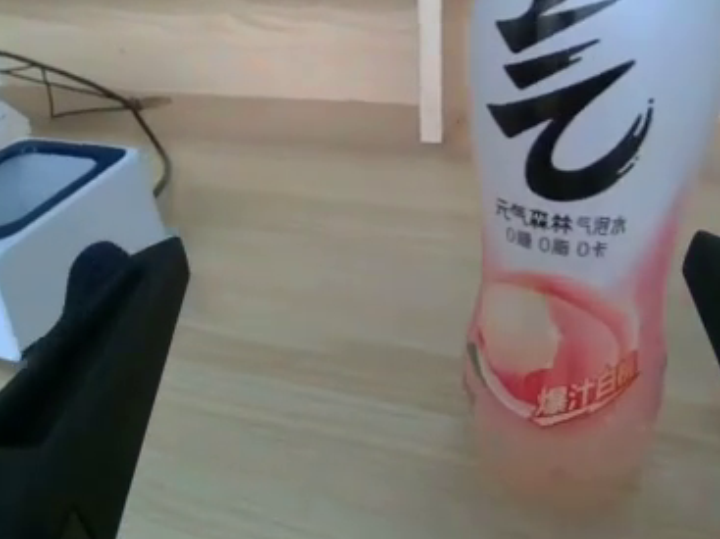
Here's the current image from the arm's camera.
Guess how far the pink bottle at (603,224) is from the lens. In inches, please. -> 5.8 inches, roughly.
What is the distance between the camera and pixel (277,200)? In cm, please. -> About 45.5 centimetres from the camera.
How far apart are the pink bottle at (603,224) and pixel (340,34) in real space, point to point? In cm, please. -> 52.4 centimetres
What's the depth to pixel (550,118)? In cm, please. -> 14.0 centimetres, roughly.
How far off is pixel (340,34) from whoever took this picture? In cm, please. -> It's about 62.0 centimetres away.
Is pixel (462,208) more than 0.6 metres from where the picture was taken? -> No
